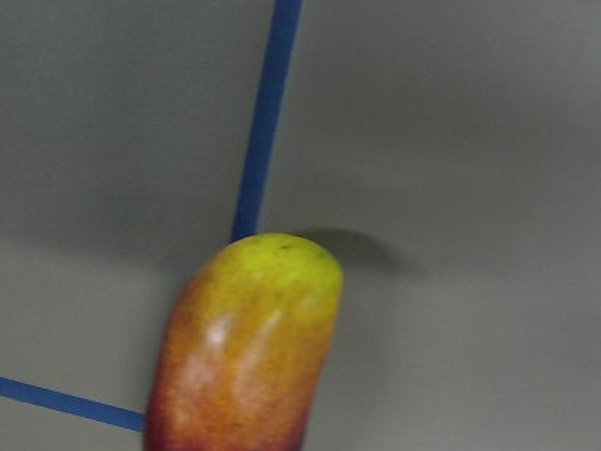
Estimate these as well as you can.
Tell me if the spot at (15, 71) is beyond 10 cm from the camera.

Yes

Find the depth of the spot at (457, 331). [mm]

I'd estimate 282 mm.

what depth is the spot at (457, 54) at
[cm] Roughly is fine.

I'd say 25 cm.

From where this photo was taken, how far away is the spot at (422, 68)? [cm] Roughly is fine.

The camera is 26 cm from the spot at (422, 68).

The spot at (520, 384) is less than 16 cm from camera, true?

No

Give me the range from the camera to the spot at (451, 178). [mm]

Approximately 267 mm.

